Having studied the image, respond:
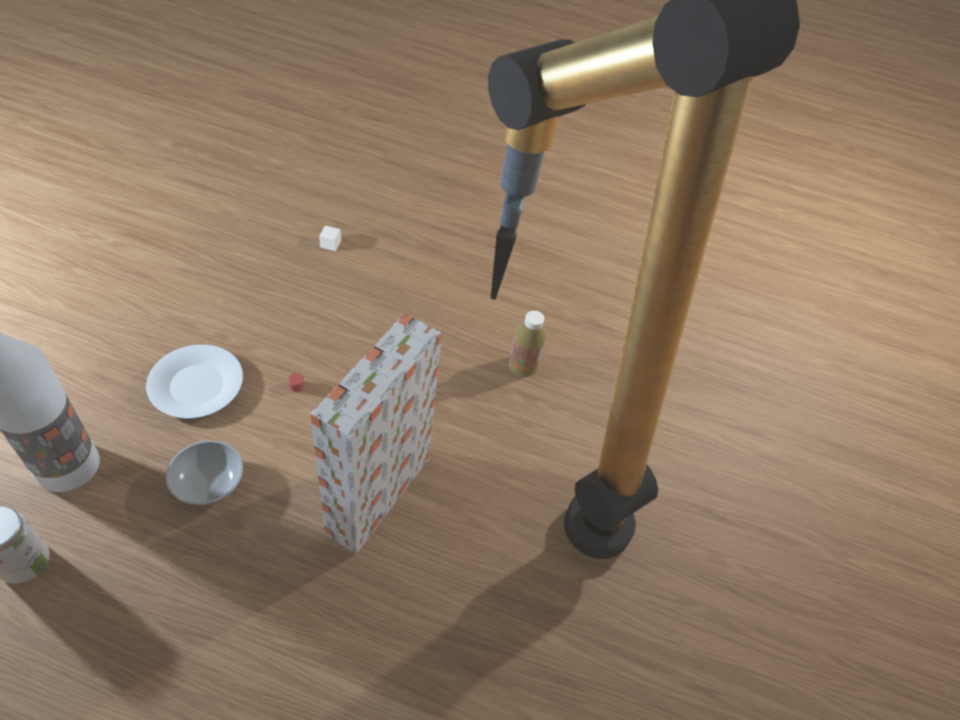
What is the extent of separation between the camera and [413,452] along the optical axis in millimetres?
1078

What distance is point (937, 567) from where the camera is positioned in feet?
3.775

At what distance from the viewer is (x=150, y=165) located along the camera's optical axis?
1.537 metres

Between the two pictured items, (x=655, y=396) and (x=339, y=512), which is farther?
(x=339, y=512)

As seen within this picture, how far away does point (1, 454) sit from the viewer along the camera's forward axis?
1.101m

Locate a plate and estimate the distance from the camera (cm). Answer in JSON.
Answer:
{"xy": [194, 381], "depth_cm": 121.3}

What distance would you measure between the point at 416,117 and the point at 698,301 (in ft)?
2.572

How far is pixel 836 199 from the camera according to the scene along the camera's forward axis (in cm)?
171.8

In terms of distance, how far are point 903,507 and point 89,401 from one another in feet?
4.310

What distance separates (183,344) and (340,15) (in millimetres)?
1164

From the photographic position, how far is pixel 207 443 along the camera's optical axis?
1.116 metres

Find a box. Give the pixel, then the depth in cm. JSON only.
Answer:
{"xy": [376, 431], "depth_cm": 89.3}

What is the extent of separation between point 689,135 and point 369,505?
628mm

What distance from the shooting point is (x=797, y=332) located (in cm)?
143.6

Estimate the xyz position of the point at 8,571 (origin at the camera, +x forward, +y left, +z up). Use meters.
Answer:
(0.953, 0.602, -0.270)

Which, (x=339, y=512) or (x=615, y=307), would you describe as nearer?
(x=339, y=512)

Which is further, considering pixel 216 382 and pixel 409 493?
pixel 216 382

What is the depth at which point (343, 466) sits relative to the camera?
88.6cm

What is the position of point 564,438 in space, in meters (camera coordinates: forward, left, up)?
(1.225, -0.139, -0.129)
